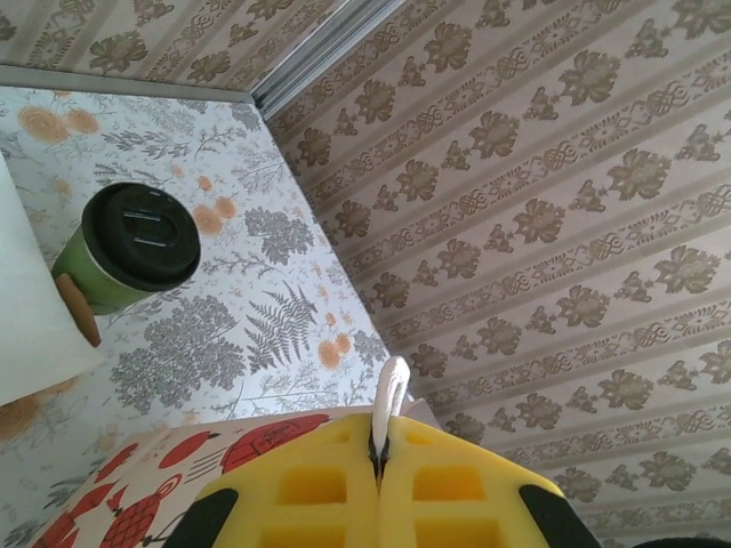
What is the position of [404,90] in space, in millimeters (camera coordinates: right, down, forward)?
(54, -281, 677)

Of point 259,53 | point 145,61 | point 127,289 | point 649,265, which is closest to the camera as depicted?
point 127,289

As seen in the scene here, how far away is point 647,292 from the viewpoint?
606mm

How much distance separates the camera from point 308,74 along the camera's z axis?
73.0 cm

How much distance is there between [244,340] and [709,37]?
63.8cm

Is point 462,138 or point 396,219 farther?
point 396,219

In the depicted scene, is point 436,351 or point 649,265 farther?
point 436,351

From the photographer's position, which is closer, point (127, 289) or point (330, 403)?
point (127, 289)

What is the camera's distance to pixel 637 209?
58.4 centimetres

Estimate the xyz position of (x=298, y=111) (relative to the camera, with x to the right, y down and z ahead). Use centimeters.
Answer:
(-12.3, -28.3, 76.8)

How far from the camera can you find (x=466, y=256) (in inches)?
27.73

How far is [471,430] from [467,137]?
499mm

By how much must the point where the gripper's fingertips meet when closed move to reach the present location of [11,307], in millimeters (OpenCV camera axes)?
(-248, -12, 209)

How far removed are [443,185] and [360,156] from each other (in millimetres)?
150

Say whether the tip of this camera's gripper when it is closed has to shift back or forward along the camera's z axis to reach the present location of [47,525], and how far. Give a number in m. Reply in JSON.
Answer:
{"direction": "forward", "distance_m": 0.215}

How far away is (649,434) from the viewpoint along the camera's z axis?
0.66m

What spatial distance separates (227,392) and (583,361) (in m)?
0.51

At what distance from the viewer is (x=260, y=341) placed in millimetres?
531

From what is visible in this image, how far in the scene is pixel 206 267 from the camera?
0.51 m

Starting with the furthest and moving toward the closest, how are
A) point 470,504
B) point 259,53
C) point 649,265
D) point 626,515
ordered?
point 626,515, point 259,53, point 649,265, point 470,504

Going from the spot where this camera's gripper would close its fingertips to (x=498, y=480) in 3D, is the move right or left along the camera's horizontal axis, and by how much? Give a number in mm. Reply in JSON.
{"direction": "right", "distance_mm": 17}

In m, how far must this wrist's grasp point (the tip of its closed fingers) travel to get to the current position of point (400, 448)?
0.02

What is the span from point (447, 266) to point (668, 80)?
1.232ft

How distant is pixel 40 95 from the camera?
43.4 centimetres

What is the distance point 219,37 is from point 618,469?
857 millimetres

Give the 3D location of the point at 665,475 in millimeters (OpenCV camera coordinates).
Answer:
(446, 303, 663)

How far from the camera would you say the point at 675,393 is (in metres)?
0.62
